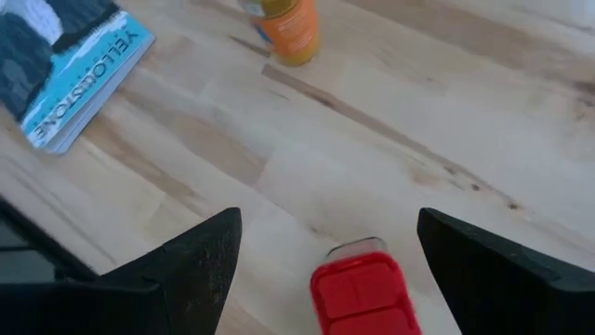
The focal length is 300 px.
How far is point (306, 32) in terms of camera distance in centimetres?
22.1

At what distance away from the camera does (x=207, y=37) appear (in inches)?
10.97

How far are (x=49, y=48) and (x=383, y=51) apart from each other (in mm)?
332

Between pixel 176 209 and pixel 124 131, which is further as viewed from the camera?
pixel 124 131

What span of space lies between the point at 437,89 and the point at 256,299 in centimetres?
21.9

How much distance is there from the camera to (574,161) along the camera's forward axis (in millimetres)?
209

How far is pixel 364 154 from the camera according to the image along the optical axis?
0.781 feet

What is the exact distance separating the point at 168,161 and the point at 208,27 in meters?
0.130

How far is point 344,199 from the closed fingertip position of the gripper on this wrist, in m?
0.130

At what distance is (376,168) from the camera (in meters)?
0.235

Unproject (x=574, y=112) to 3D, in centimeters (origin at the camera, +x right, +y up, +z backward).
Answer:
(19.2, 4.1, -21.2)

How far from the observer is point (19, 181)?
305mm

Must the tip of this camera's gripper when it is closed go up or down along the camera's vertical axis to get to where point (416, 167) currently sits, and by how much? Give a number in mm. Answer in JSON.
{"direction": "up", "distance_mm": 20}

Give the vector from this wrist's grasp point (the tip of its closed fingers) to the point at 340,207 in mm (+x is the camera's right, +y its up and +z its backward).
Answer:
(18, -11, -128)

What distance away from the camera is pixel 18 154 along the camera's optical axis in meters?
0.309

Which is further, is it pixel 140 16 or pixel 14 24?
pixel 14 24

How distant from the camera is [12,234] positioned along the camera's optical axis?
299 mm

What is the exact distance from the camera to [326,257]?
9.22 inches

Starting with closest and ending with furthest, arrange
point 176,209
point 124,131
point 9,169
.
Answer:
point 176,209, point 124,131, point 9,169

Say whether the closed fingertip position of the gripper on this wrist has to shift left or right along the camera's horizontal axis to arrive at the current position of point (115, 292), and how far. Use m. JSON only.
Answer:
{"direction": "left", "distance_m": 0.039}

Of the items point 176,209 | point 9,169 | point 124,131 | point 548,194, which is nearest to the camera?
point 548,194

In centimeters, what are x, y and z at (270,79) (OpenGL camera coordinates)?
(-2.9, 7.8, -26.1)

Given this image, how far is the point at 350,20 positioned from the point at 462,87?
4.17 inches

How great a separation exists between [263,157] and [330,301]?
0.137m

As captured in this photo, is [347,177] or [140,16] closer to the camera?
[347,177]

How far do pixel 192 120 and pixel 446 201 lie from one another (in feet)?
0.732

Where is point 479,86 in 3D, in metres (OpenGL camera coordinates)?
(0.133, 0.063, -0.227)
